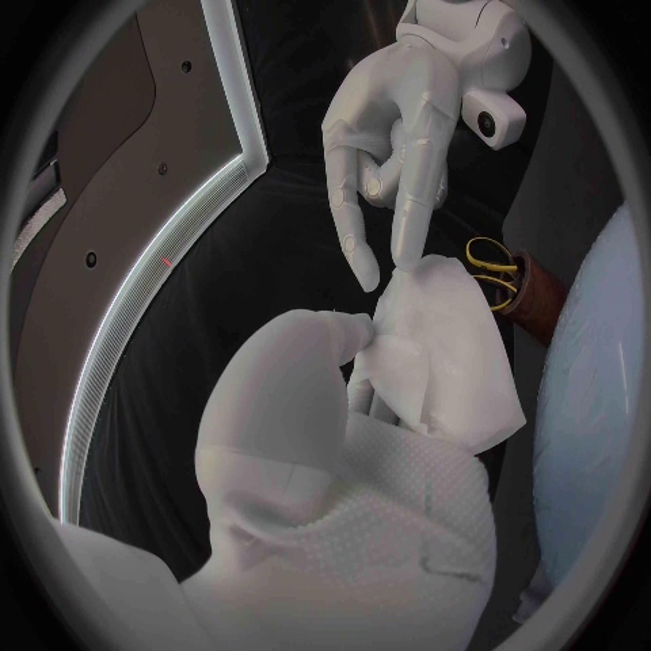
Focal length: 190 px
Of pixel column 187, row 387 and pixel column 191, row 440, the one with the larger depth is pixel column 187, row 387.
The distance from pixel column 187, row 387 to pixel column 332, row 274 is 0.764 meters.
The camera sees pixel column 277, row 224 at a depth of 0.970 meters.
For pixel column 332, row 274 versus pixel column 289, row 129, the deeper object is pixel column 289, row 129.
The picture puts pixel column 305, row 271 at a depth of 0.800 meters.
Pixel column 305, row 271 lies at a distance from pixel column 385, row 235 of about 0.405 meters.
